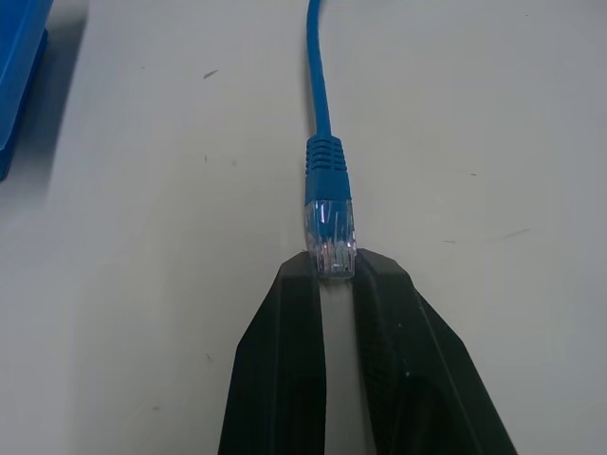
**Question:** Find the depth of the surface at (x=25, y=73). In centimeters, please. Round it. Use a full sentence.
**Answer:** The z-distance from the camera to the surface at (x=25, y=73) is 14 centimeters.

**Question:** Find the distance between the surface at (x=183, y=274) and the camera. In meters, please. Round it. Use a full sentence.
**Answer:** Along the camera's viewing axis, the surface at (x=183, y=274) is 0.11 meters out.

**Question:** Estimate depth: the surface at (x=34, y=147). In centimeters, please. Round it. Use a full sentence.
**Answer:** The distance between the lens and the surface at (x=34, y=147) is 15 centimeters.

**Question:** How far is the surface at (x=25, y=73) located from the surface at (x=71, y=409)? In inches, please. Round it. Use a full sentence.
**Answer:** The actual distance between the surface at (x=25, y=73) and the surface at (x=71, y=409) is close to 5 inches.

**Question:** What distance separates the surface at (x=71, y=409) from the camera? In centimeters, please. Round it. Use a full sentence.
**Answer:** The distance from the camera to the surface at (x=71, y=409) is 9 centimeters.

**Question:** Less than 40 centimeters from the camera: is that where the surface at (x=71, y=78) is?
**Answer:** yes

